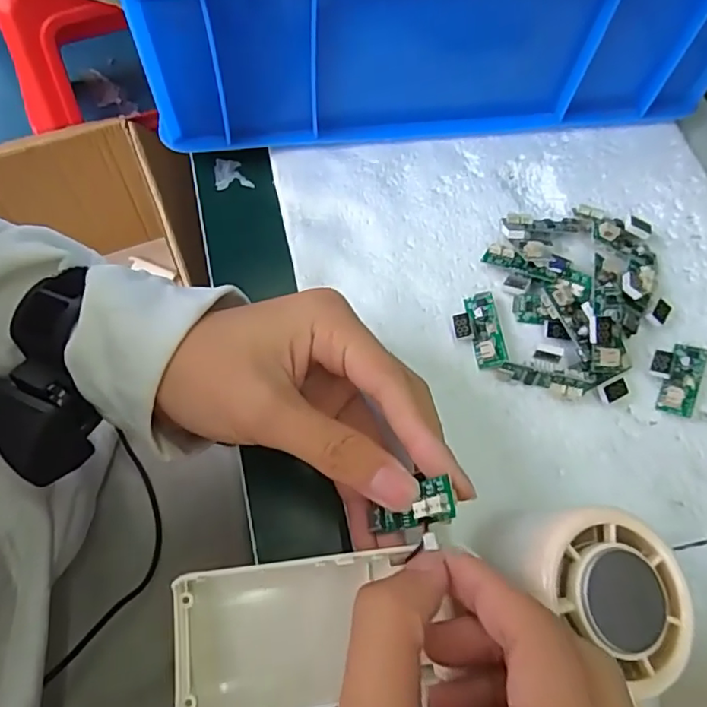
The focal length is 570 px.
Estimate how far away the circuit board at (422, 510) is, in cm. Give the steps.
Endpoints: (372, 512), (456, 503)
True size ≈ 3.0 cm
Size in the image = sqrt((456 - 372)^2 + (512 - 503)^2) = 84 px
Distance from the camera = focal length * true size / size in the image = 570 * 3.0 / 84 = 20.4 cm
